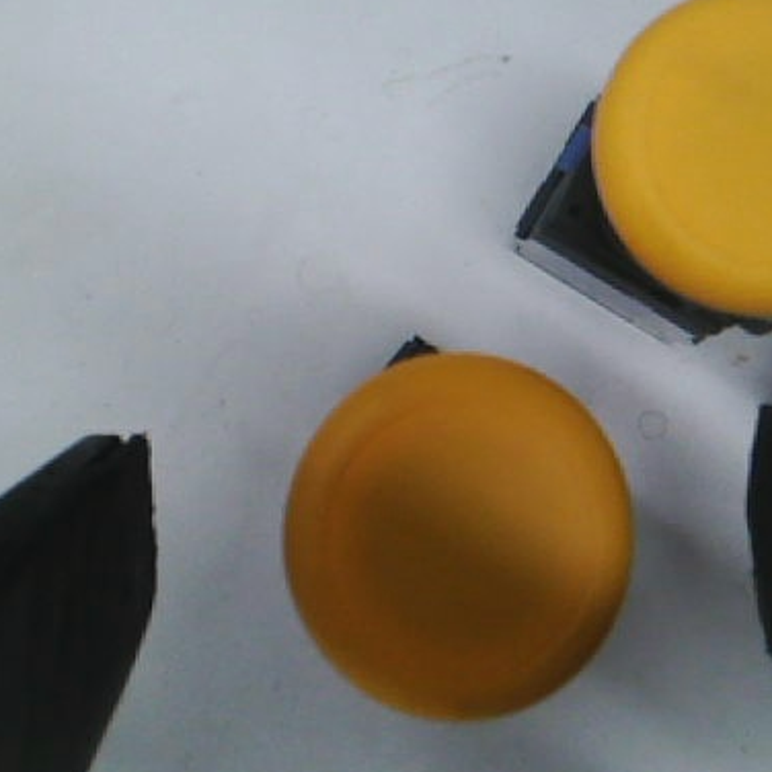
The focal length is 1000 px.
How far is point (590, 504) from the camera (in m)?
0.109
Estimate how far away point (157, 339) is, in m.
0.185
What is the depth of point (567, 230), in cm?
15.5
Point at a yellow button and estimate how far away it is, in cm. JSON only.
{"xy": [458, 532], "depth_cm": 10.8}
